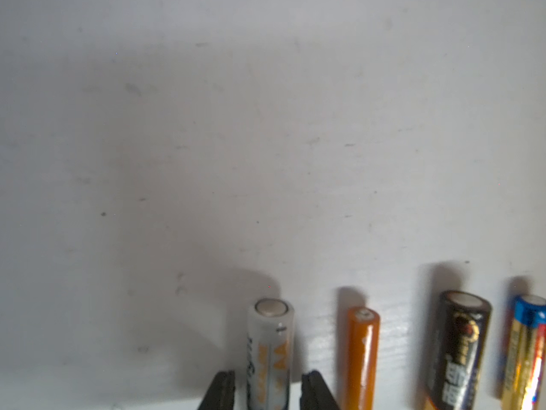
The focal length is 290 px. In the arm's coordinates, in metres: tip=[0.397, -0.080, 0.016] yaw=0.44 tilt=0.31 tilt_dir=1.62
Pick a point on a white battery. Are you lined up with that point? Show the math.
White battery: at (268, 347)
Spot straight below the gripper: (270, 382)
Error right in the picture ~ -0.002 m
Error up in the picture ~ 0.020 m
Picture right, in the arm's axes = (cos(yaw), sin(yaw)) = (cos(0.44), sin(0.44)) = (0.905, 0.426)
Picture up, in the arm's axes = (-sin(yaw), cos(yaw)) = (-0.426, 0.905)
Move = error right * picture right + error up * picture up = -0.002 * (0.905, 0.426) + 0.020 * (-0.426, 0.905) = (-0.010, 0.017) m
Target = tip + move = (0.397, -0.080) + (-0.010, 0.017) = (0.387, -0.063) m
Distance to move = sqrt((-0.010)**2 + 0.017**2) = 0.01972 m
Lined up (within 0.02 m)? 0.01972 < 0.02, so yes
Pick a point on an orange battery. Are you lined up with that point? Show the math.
Orange battery: at (363, 368)
Spot straight below the gripper: (270, 382)
Error right in the picture ~ 0.029 m
Error up in the picture ~ 0.006 m
Picture right, in the arm's axes = (cos(yaw), sin(yaw)) = (cos(0.44), sin(0.44)) = (0.905, 0.426)
Picture up, in the arm's axes = (-sin(yaw), cos(yaw)) = (-0.426, 0.905)
Move = error right * picture right + error up * picture up = 0.029 * (0.905, 0.426) + 0.006 * (-0.426, 0.905) = (0.024, 0.018) m
Target = tip + move = (0.397, -0.080) + (0.024, 0.018) = (0.421, -0.062) m
Distance to move = sqrt(0.024**2 + 0.018**2) = 0.030 m
Lined up (within 0.02 m)? 0.030 >= 0.02, so no
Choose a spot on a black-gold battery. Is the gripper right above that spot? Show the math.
Black-gold battery: at (455, 368)
Spot straight below the gripper: (270, 382)
Error right in the picture ~ 0.058 m
Error up in the picture ~ 0.007 m
Picture right, in the arm's axes = (cos(yaw), sin(yaw)) = (cos(0.44), sin(0.44)) = (0.905, 0.426)
Picture up, in the arm's axes = (-sin(yaw), cos(yaw)) = (-0.426, 0.905)
Move = error right * picture right + error up * picture up = 0.058 * (0.905, 0.426) + 0.007 * (-0.426, 0.905) = (0.050, 0.031) m
Target = tip + move = (0.397, -0.080) + (0.050, 0.031) = (0.447, -0.049) m
Distance to move = sqrt(0.050**2 + 0.031**2) = 0.059 m
Lined up (within 0.02 m)? 0.059 >= 0.02, so no
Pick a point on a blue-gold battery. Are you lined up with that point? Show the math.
Blue-gold battery: at (525, 359)
Spot straight below the gripper: (270, 382)
Error right in the picture ~ 0.088 m
Error up in the picture ~ 0.004 m
Picture right, in the arm's axes = (cos(yaw), sin(yaw)) = (cos(0.44), sin(0.44)) = (0.905, 0.426)
Picture up, in the arm's axes = (-sin(yaw), cos(yaw)) = (-0.426, 0.905)
Move = error right * picture right + error up * picture up = 0.088 * (0.905, 0.426) + 0.004 * (-0.426, 0.905) = (0.078, 0.041) m
Target = tip + move = (0.397, -0.080) + (0.078, 0.041) = (0.475, -0.039) m
Distance to move = sqrt(0.078**2 + 0.041**2) = 0.088 m
Lined up (within 0.02 m)? 0.088 >= 0.02, so no
